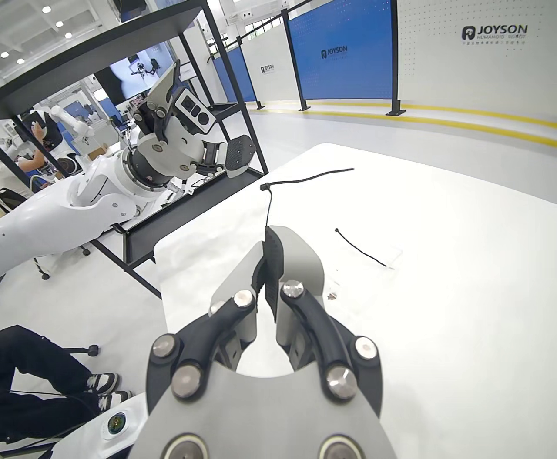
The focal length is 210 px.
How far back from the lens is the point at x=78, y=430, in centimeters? About 46.5 centimeters.
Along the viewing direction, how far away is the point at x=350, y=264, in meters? About 0.320 meters.
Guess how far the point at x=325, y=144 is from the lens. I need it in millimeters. About 632 millimeters.
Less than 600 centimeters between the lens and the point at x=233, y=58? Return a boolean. True
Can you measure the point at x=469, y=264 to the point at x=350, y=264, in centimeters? About 15.4 centimeters.
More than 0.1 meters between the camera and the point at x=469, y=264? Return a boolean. True
